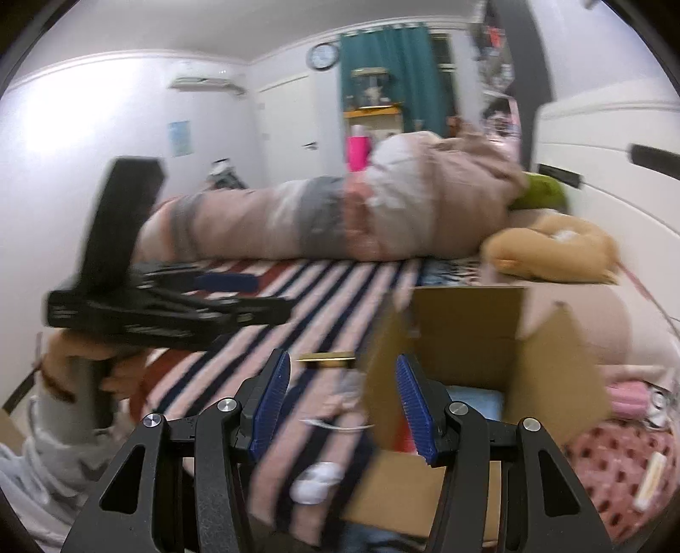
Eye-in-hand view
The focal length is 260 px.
hey which is further back, the point at (x=214, y=109) or the white capsule at (x=316, y=480)
The point at (x=214, y=109)

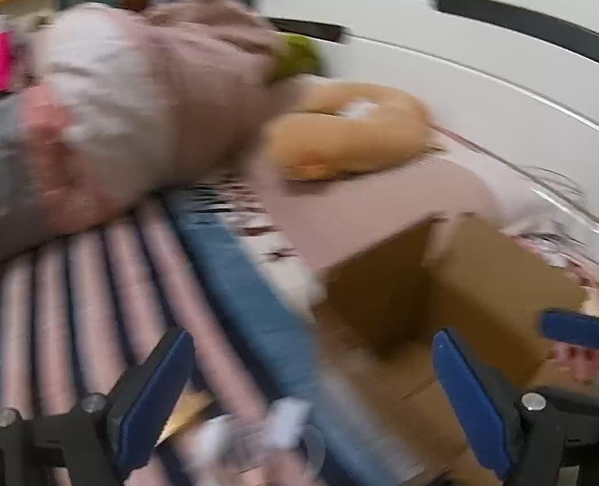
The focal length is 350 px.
hey which is further back, the point at (x=290, y=260) or the point at (x=406, y=370)
The point at (x=290, y=260)

